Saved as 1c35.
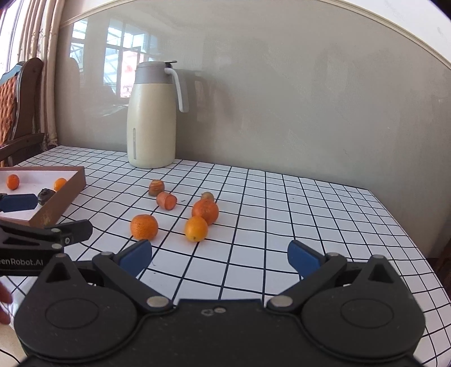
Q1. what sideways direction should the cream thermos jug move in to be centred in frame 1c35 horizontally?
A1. Right.

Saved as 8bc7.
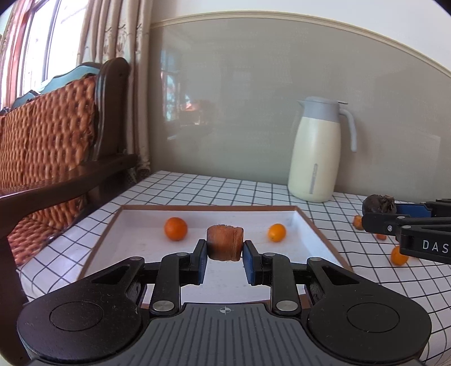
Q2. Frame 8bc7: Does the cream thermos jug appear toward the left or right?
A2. Right.

